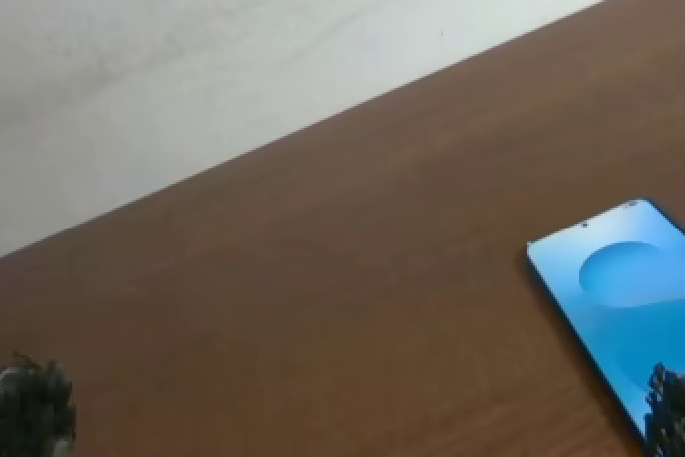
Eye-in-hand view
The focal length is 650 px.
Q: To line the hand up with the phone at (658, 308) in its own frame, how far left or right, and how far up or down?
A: right by 13.1 cm, down by 11.4 cm
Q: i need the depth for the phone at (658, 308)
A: roughly 29.6 cm
